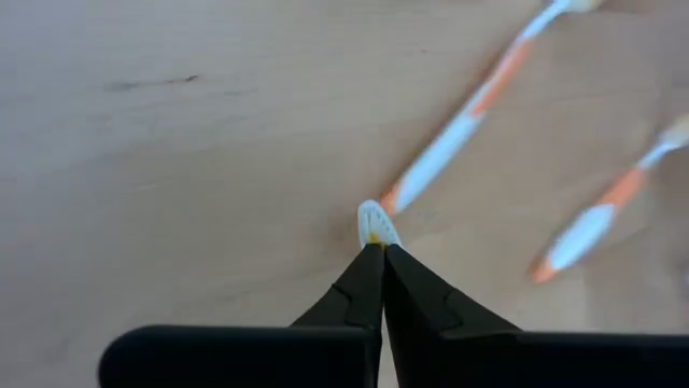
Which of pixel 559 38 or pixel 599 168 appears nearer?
pixel 559 38

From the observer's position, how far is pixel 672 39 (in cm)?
25.1

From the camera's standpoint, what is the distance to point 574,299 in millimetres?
202

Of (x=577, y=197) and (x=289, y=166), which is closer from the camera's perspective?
(x=289, y=166)

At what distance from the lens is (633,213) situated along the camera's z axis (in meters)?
0.23

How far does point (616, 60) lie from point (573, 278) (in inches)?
5.43

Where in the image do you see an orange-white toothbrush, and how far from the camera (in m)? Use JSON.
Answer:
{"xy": [376, 224], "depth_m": 0.132}

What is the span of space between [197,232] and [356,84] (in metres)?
0.07

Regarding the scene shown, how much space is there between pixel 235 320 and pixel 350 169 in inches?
2.50

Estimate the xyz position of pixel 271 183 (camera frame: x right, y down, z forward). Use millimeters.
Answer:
(-25, -4, 113)

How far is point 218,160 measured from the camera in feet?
0.34

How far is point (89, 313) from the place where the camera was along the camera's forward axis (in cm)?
9.1

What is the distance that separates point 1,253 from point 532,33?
21.8cm

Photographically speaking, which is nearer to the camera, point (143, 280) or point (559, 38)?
point (143, 280)

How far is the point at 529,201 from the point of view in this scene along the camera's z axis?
0.18 metres

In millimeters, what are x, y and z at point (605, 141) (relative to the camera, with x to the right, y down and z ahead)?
(159, -34, 212)

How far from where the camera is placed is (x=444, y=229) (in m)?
0.15

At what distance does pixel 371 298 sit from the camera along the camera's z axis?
0.229 feet
